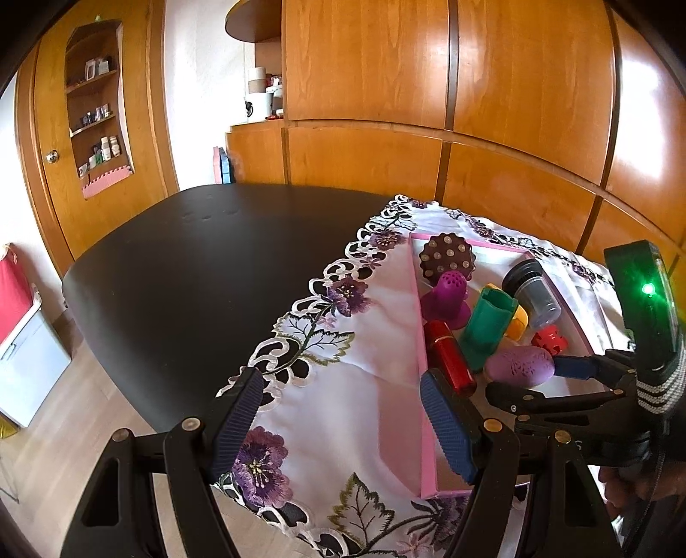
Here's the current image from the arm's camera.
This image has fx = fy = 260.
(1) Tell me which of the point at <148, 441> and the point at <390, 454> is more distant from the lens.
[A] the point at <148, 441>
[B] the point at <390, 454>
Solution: B
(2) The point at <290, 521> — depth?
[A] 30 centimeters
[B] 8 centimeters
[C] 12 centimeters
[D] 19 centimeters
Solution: C
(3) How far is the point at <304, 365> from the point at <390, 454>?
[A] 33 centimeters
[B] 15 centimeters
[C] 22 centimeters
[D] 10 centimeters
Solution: D
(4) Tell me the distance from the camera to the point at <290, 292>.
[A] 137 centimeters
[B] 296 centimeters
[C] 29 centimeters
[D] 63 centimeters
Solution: C
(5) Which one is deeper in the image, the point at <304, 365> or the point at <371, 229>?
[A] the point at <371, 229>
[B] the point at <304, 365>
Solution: A
